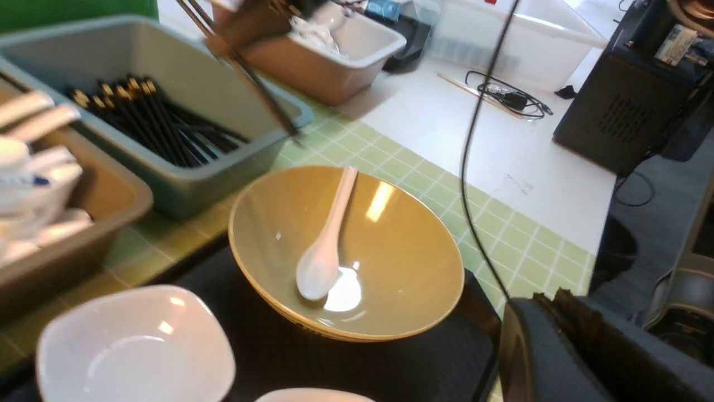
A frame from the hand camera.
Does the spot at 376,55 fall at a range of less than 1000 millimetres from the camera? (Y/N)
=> Y.
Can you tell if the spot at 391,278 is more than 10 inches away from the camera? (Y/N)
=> Y.
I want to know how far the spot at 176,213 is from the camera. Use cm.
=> 52.1 centimetres.
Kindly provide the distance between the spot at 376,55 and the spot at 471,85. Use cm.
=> 32.5 centimetres.
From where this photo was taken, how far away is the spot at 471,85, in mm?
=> 1065 millimetres.
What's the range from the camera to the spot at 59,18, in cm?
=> 62.1 centimetres.
